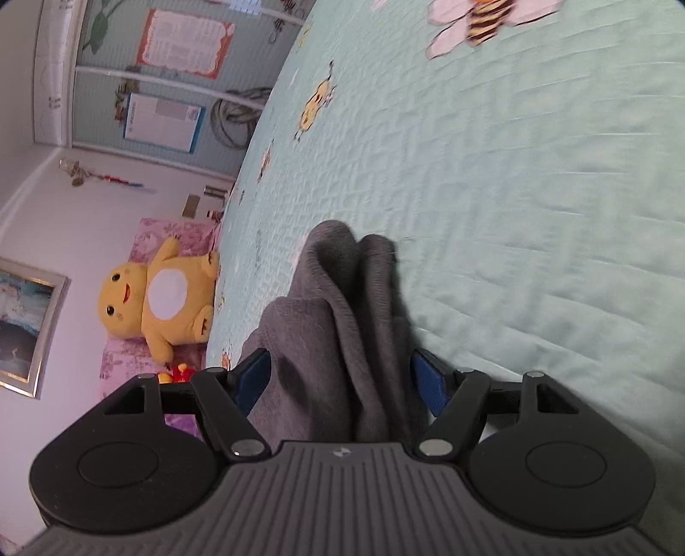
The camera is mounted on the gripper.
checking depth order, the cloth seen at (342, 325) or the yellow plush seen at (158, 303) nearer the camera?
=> the cloth
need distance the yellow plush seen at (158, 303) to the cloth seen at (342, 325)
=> 1286 mm
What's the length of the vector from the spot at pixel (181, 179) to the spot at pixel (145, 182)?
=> 294 mm
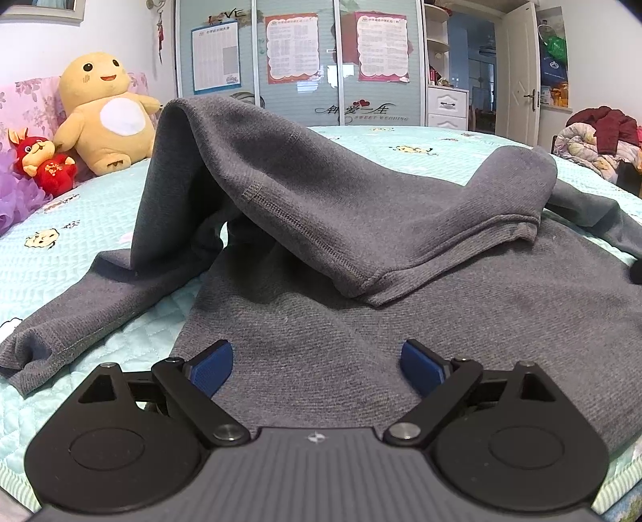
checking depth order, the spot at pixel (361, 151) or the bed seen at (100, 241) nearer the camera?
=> the bed seen at (100, 241)
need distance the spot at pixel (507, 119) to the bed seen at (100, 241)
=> 3417 mm
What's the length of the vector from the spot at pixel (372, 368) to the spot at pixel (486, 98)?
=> 5468 mm
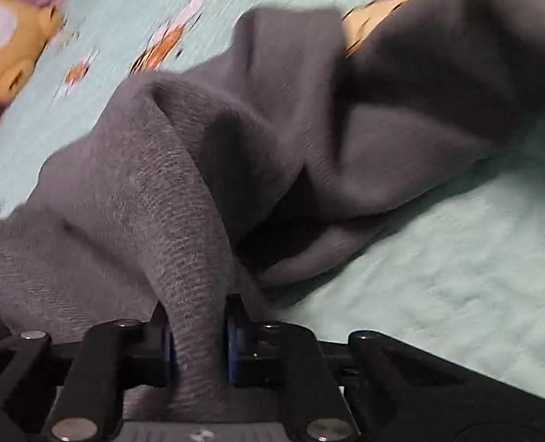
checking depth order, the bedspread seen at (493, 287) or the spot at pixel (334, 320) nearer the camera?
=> the bedspread seen at (493, 287)
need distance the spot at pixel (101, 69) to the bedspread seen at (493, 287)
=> 629 mm
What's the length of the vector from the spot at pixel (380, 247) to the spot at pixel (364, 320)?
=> 33 mm
